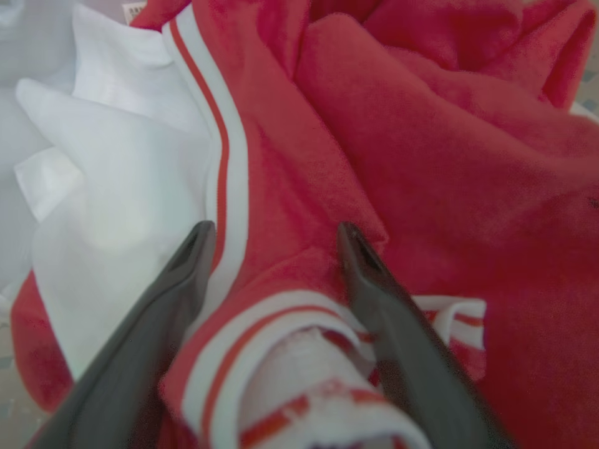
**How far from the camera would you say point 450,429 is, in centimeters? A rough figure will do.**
6

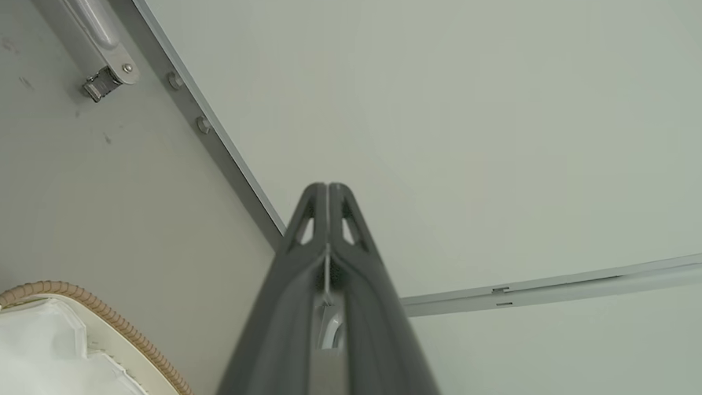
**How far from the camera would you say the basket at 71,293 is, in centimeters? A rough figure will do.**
33

